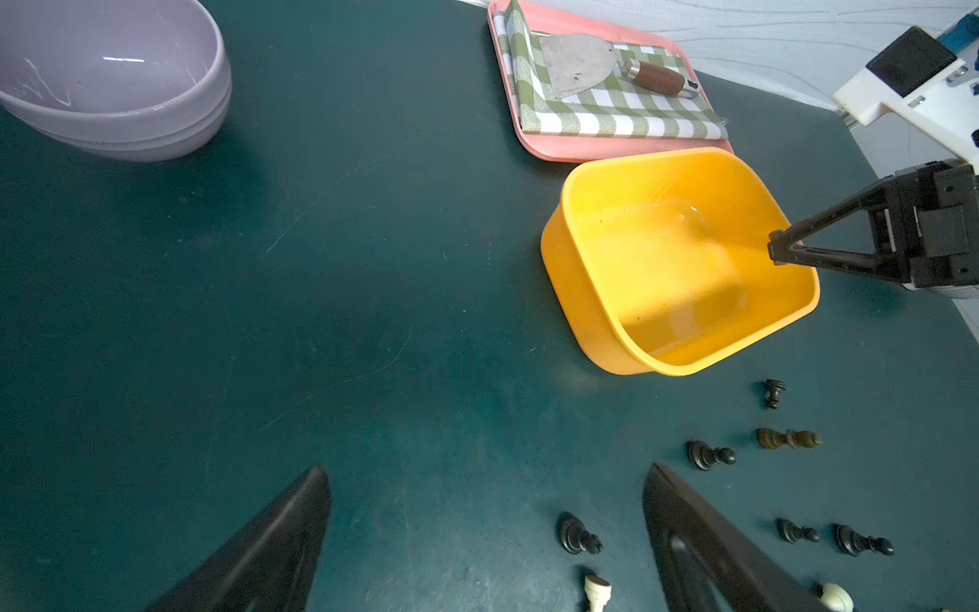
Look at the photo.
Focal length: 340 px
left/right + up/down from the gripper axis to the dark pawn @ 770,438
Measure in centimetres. The alignment correction needed for the dark pawn @ 770,438 in the gripper's own frame is 24.8 centimetres to the right and 14.8 centimetres down.
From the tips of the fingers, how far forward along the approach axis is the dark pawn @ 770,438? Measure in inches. Roughly 6.0 inches.
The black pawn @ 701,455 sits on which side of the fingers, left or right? From what I can see, right.
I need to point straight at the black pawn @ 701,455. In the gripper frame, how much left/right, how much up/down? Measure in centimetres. It's 17.1 centimetres to the right and 13.7 centimetres down in the gripper's frame.
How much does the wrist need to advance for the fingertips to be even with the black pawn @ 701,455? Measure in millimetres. Close to 126 millimetres.
